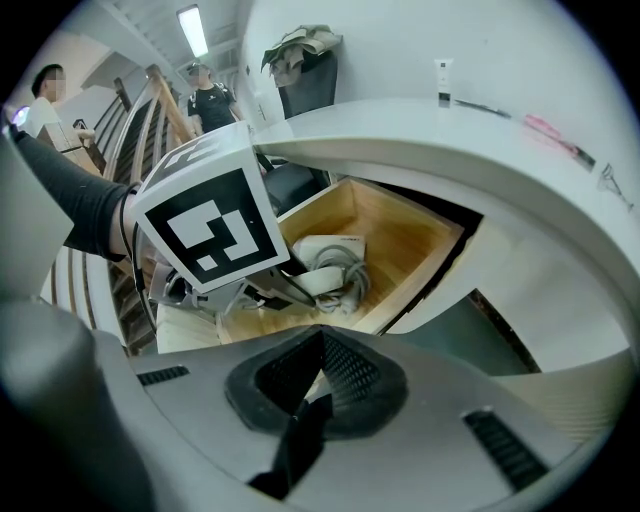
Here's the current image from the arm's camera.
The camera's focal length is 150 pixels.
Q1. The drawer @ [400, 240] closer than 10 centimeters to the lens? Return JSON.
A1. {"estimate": false}

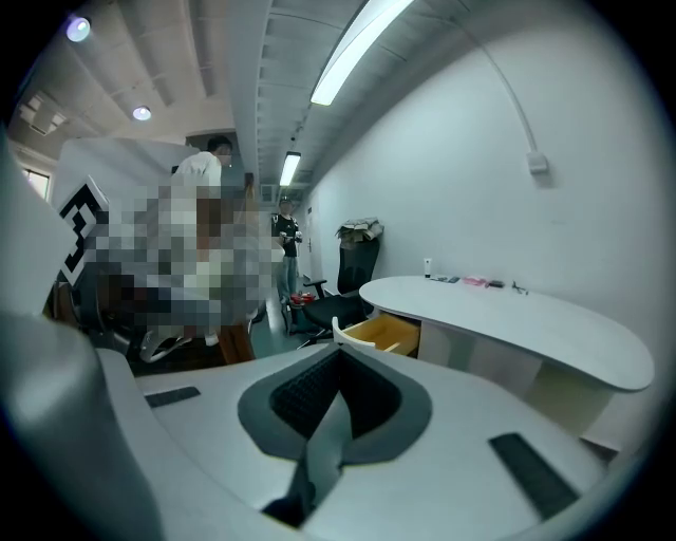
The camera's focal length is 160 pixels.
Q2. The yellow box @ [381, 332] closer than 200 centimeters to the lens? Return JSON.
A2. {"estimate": true}

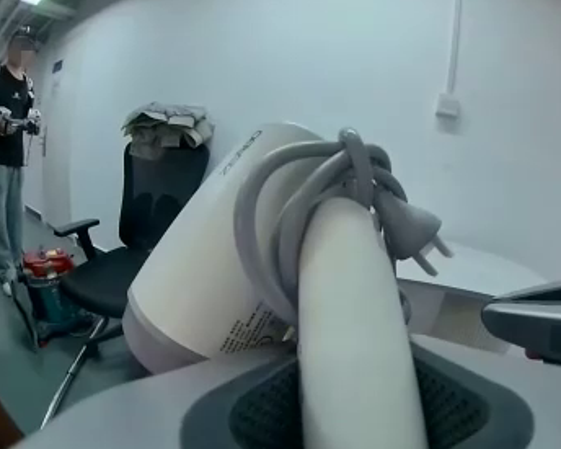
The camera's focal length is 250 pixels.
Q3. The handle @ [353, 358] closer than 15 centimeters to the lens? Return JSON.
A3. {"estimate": true}

